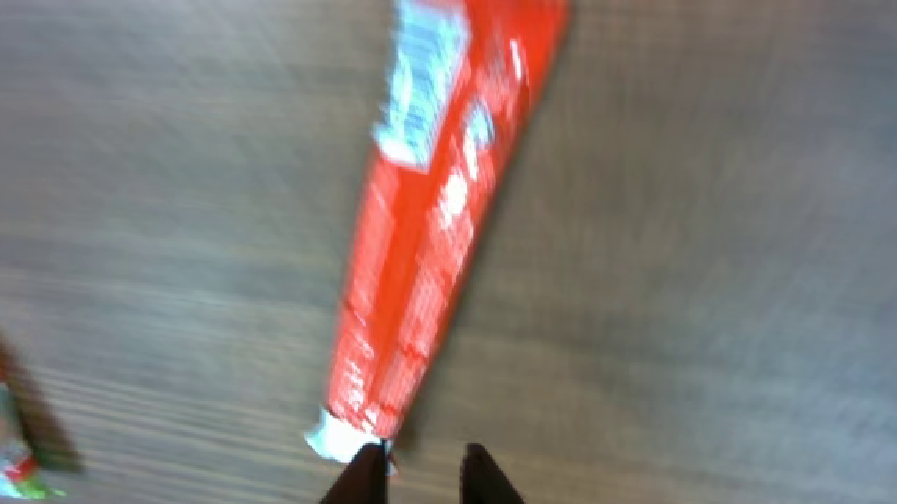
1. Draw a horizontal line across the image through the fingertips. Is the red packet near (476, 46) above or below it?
Above.
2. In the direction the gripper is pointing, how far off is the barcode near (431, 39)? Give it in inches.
2.0 inches.
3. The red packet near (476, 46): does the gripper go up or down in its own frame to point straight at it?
Up.
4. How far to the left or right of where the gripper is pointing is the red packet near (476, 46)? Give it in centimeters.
Right by 1.1 centimeters.
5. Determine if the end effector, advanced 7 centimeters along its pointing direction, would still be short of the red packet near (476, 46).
No.
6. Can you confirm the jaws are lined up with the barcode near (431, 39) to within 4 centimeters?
No.
